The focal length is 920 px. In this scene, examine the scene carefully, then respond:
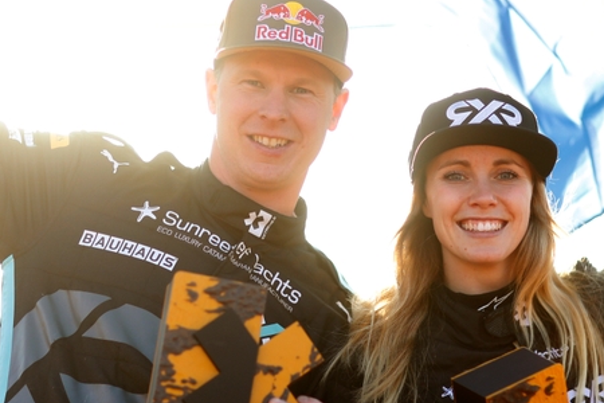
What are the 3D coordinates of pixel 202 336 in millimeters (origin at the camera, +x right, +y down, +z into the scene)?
(-259, 349, 2394)

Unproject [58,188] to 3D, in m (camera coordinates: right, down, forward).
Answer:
(-0.83, -0.04, 3.14)

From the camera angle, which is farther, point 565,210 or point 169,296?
point 565,210

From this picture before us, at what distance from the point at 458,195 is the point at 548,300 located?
0.47 metres

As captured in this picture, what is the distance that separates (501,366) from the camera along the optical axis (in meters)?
2.61

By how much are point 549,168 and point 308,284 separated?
0.96 metres

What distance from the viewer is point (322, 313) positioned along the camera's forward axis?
3295 millimetres

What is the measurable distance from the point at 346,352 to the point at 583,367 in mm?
793

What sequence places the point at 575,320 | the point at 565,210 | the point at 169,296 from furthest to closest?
the point at 565,210 → the point at 575,320 → the point at 169,296

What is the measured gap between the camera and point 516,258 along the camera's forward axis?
327 cm

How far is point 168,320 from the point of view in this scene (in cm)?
239

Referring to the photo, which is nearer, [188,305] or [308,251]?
[188,305]

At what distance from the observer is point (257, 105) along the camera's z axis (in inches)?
132

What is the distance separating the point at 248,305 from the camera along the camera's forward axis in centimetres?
248

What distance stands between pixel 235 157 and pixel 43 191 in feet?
2.24

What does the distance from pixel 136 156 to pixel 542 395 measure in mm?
1669

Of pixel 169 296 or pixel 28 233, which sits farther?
pixel 28 233

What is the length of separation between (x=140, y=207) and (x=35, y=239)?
359 mm

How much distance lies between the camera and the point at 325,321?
10.8 feet

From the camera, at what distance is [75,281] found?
2.98 metres

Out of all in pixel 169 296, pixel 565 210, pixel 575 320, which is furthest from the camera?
pixel 565 210

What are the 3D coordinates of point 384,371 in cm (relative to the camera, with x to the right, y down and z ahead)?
(27, 56, 306)

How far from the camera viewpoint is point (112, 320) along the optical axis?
9.61 ft
